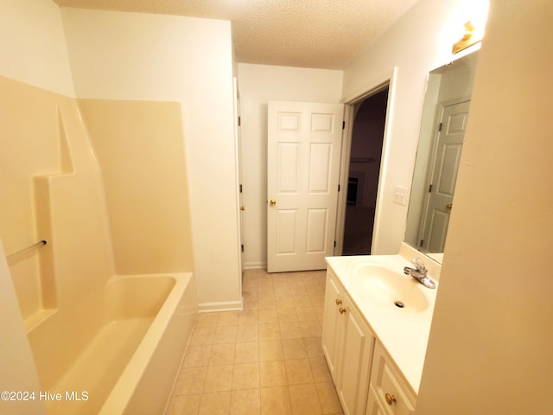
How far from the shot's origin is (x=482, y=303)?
1.22 ft

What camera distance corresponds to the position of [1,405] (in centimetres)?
41

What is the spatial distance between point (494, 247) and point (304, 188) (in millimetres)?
2095

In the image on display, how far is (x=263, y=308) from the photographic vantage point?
2.03 meters

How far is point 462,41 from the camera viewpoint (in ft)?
3.29

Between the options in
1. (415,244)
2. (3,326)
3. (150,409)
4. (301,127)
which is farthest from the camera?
(301,127)

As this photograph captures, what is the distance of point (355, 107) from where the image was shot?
2.38 m

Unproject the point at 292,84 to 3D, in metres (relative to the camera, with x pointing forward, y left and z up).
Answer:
(2.34, -0.17, 1.34)

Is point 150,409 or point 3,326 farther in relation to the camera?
point 150,409

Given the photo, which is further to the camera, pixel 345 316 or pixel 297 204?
pixel 297 204

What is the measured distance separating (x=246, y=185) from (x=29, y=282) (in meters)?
1.80

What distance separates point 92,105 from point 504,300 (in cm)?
222

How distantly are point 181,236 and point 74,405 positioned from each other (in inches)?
42.1

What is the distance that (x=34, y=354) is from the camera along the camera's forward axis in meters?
1.11

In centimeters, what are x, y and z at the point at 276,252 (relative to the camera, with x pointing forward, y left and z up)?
(257, -1, -53)

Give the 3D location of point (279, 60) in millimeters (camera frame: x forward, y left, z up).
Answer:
(2154, -30, 1472)

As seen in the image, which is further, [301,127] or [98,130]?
[301,127]

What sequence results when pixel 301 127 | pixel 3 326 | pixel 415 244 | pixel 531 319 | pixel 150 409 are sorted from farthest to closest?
1. pixel 301 127
2. pixel 415 244
3. pixel 150 409
4. pixel 3 326
5. pixel 531 319

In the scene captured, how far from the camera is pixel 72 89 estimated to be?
1.48m

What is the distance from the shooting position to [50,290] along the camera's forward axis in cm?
124

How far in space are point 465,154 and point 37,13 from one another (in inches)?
85.9

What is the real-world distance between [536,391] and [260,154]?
93.8 inches

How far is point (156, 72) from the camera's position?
5.01 ft
